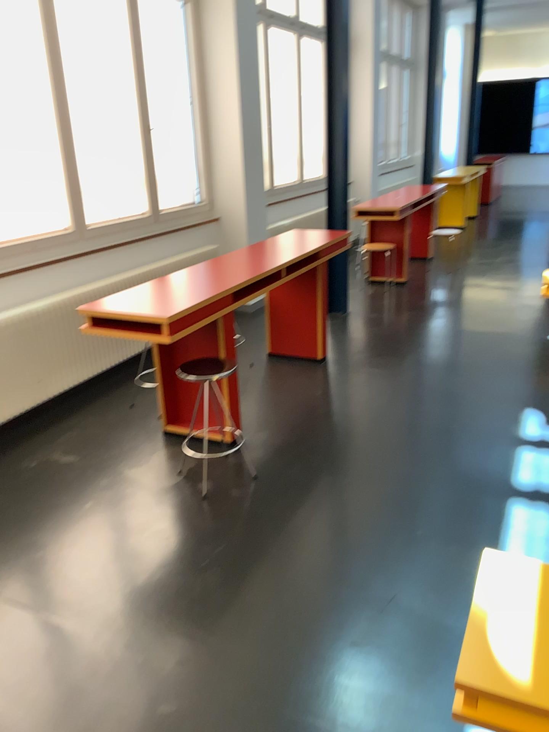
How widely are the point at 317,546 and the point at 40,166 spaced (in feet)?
9.88

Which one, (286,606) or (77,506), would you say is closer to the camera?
(286,606)

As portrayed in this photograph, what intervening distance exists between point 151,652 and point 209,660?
197 mm

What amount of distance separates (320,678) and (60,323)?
2756mm

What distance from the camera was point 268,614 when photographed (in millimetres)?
2145

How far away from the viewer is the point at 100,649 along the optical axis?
2023mm

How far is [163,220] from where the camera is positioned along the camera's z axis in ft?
16.3

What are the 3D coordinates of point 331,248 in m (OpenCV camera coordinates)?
(0.42, -0.78, 4.33)

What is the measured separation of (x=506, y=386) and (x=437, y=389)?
447 millimetres

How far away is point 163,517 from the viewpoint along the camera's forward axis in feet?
8.93

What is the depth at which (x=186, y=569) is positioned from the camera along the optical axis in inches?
94.1

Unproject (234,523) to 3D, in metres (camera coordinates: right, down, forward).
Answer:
(-0.17, 0.72, 2.66)

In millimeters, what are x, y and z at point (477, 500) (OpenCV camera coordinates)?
(924, 644, 2750)

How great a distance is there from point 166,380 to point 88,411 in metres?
0.75

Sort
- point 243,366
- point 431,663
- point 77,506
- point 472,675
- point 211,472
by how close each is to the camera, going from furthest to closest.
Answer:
point 243,366 → point 211,472 → point 77,506 → point 431,663 → point 472,675

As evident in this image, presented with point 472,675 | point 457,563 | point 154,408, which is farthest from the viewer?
point 154,408

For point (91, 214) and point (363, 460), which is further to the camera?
point (91, 214)

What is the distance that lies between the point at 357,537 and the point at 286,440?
93 centimetres

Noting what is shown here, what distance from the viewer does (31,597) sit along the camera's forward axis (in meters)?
2.26

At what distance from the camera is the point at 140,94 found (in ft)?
15.1

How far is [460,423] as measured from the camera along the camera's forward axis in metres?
3.49

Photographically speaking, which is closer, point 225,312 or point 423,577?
point 423,577

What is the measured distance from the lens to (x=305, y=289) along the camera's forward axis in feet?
14.5
